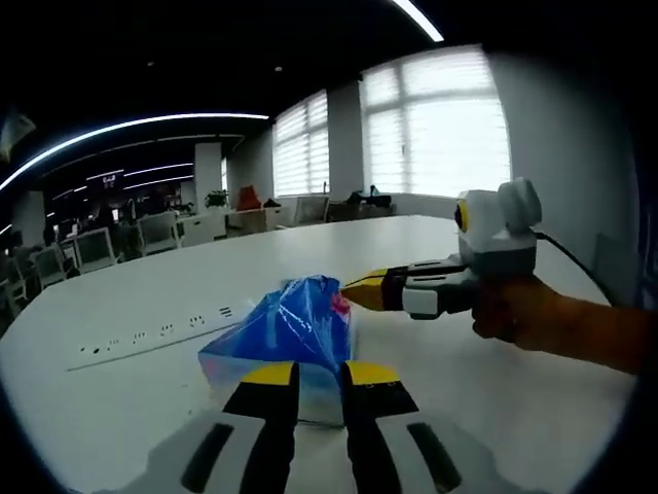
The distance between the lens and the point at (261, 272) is 0.42 meters.
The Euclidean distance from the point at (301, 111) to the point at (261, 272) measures 3.80 meters.
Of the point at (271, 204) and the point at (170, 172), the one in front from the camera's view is the point at (271, 204).
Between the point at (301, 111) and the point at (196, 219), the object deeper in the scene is the point at (301, 111).
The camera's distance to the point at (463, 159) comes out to 1.55 meters.
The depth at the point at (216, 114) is 2.91 meters.
